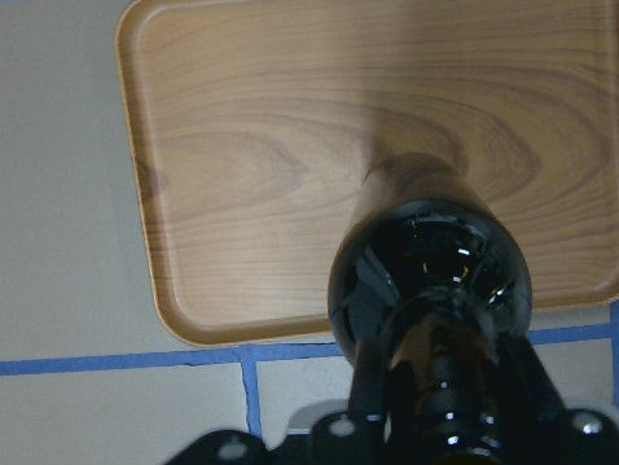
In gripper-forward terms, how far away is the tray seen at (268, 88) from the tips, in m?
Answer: ~0.223 meters
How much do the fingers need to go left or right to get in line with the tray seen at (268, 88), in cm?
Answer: 9.3 centimeters to the left
